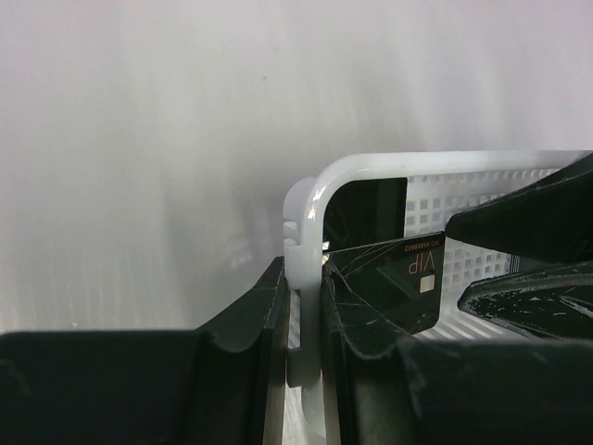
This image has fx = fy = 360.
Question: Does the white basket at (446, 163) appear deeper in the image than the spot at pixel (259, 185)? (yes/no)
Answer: No.

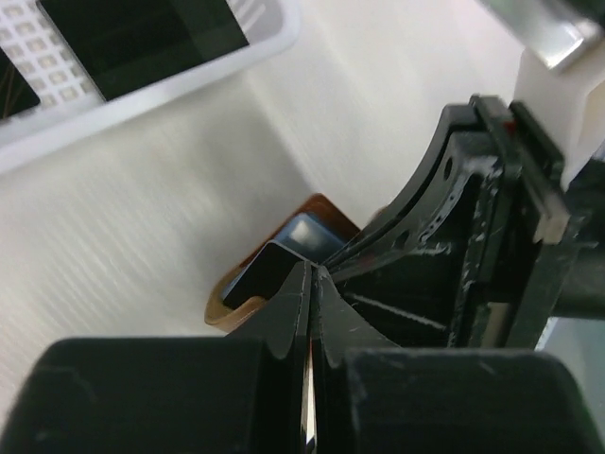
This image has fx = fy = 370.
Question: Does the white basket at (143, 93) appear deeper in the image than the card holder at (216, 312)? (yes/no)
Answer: No.

